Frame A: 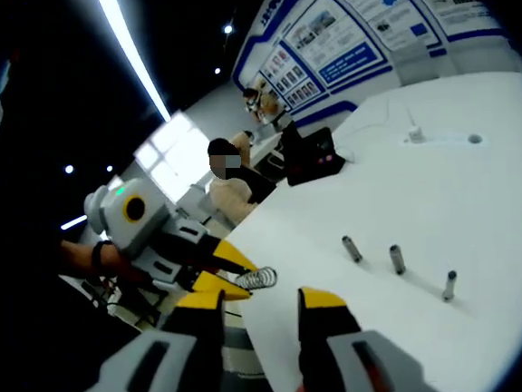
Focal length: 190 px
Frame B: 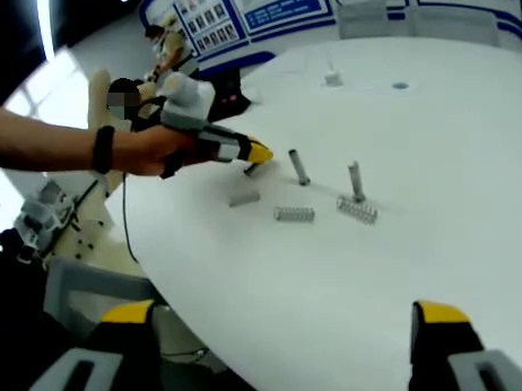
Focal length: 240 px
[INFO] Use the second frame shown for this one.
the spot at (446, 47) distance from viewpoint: 0.51 metres
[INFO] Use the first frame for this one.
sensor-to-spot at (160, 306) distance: 2.67 metres
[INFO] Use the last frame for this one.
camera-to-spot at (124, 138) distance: 0.28 metres
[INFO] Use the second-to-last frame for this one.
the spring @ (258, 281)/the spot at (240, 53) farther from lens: The spot at (240, 53)
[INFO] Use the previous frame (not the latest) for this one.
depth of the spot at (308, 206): 0.51 metres
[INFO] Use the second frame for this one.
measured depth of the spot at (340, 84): 0.52 metres
